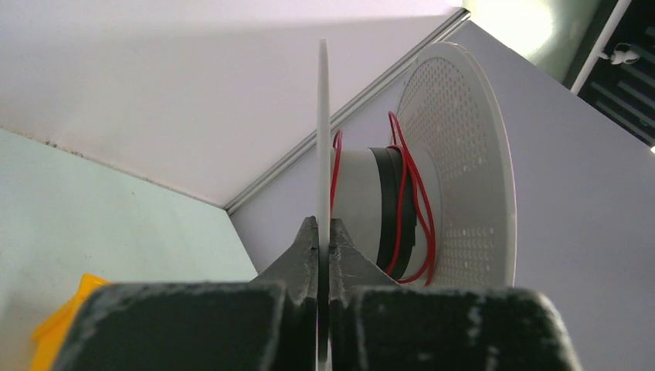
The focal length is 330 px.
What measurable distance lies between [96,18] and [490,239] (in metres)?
0.630

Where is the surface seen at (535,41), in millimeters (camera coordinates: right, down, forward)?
(1052, -738, 1681)

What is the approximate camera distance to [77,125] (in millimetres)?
605

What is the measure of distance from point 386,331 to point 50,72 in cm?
69.3

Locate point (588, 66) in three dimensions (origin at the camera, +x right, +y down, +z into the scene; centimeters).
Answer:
(166.3, -76.5, 211.7)

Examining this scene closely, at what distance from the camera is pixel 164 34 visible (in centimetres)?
57.6

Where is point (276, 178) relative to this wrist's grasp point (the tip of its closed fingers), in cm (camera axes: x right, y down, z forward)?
(-16.6, -4.1, 90.2)

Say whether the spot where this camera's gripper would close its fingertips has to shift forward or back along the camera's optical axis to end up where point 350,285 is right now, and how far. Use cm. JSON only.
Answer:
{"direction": "back", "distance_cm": 7.1}

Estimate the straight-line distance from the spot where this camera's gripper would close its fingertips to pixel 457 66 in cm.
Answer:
9.5

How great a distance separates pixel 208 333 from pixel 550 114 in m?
0.979

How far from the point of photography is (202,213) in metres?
0.884

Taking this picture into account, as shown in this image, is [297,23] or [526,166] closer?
[297,23]

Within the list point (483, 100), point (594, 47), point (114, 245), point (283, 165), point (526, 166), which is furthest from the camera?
point (594, 47)

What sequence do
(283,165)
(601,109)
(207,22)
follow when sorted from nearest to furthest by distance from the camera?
(207,22), (283,165), (601,109)

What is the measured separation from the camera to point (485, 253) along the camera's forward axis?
12.4 centimetres

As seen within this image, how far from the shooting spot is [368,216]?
0.165m

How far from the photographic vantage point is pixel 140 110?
0.654m

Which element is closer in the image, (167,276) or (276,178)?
(167,276)

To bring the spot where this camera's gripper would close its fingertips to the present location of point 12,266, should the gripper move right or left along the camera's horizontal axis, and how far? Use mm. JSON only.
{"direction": "left", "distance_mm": 381}

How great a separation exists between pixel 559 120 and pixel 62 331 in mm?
1003

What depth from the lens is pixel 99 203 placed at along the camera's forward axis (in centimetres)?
58.7

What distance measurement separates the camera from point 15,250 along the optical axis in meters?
0.412

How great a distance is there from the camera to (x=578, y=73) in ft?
6.951

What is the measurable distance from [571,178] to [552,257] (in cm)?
18.9

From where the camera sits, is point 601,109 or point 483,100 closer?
point 483,100

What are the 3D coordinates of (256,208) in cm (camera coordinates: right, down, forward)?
(-23.3, 7.1, 105.0)

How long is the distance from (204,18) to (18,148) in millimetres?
368
